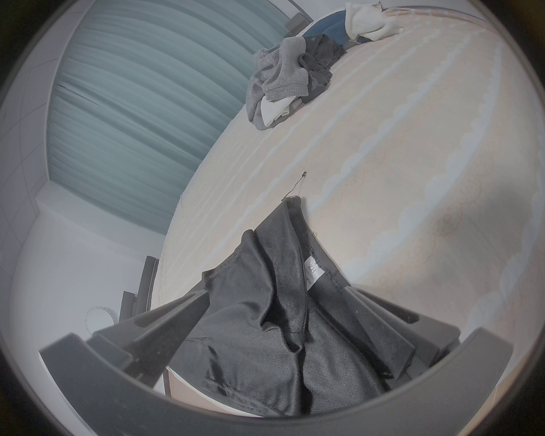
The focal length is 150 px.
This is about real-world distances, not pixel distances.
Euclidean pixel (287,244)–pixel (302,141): 15.6cm.
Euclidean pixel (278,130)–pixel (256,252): 24.9cm.
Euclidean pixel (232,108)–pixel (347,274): 161.8cm.
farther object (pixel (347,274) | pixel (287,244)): Pixel (287,244).
